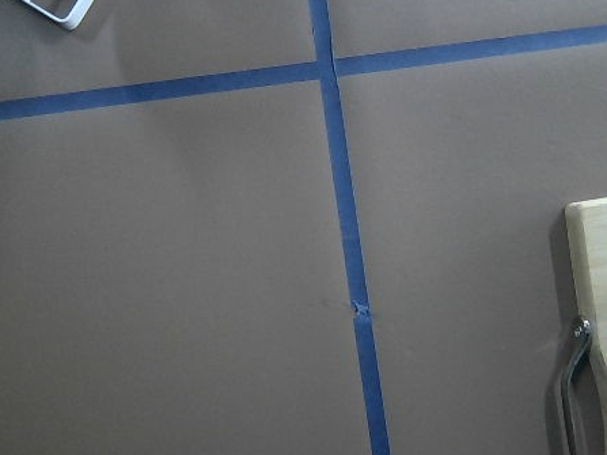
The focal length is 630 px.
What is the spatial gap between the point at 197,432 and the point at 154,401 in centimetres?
2.8

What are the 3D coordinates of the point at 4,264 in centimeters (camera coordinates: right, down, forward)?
(-15.5, 1.9, 32.7)

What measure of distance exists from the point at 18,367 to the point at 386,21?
0.876ft

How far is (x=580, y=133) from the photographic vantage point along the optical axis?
34.9cm

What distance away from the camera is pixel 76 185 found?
32.9cm

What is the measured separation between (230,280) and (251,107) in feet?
0.304

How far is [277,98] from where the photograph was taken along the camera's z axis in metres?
0.336

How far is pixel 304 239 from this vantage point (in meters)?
0.339

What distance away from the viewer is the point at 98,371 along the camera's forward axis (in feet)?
1.087

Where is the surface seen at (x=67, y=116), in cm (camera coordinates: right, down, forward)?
(-12.4, -5.8, 32.8)

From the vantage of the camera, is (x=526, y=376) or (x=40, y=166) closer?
(x=40, y=166)

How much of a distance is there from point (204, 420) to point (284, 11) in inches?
8.73

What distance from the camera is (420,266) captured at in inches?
13.53

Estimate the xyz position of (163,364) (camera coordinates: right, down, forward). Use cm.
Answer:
(-7.4, 7.2, 33.4)

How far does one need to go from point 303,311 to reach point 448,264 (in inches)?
3.27

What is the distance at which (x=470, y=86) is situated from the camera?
344 millimetres

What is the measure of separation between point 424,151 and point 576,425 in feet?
0.565

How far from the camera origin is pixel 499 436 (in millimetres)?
348

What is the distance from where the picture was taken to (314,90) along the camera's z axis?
1.108 feet
